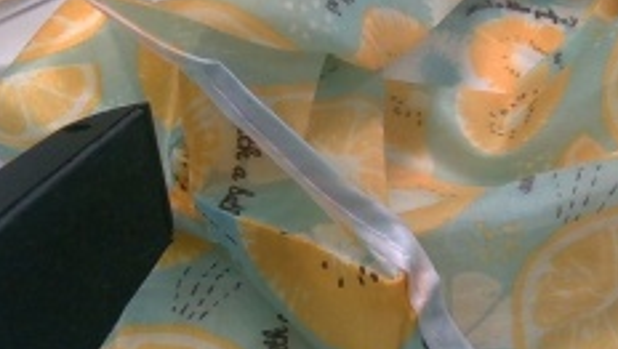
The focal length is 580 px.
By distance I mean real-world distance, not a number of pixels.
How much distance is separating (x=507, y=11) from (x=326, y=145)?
0.13 metres

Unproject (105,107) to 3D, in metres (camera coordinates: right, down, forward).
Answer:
(-0.050, -0.017, 0.156)

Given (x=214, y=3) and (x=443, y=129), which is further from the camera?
(x=443, y=129)

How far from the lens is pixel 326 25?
12.4 cm

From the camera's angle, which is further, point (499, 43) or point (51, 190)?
point (499, 43)

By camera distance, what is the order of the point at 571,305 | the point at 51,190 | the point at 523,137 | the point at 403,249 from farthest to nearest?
the point at 523,137
the point at 571,305
the point at 403,249
the point at 51,190

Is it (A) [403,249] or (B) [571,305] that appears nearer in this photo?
(A) [403,249]

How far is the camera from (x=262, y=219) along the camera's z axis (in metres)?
0.12

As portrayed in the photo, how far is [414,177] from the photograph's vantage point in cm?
16.6

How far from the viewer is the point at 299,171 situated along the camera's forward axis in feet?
0.35

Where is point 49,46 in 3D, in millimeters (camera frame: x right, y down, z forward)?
(-64, -32, 156)

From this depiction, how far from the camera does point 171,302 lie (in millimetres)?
135

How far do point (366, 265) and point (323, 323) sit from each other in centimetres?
1.8

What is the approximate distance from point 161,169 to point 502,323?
0.09 metres

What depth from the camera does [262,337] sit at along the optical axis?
0.13 meters

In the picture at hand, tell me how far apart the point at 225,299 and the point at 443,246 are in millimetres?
50

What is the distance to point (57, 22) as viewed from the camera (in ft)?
0.53

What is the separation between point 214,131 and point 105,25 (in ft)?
0.17

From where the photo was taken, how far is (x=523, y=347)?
0.440ft

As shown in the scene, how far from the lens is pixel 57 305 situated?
0.224ft

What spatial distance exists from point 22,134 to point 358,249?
8.9 cm

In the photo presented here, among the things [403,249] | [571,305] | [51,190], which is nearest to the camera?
[51,190]

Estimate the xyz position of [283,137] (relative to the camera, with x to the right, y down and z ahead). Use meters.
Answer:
(-0.004, -0.007, 0.105)
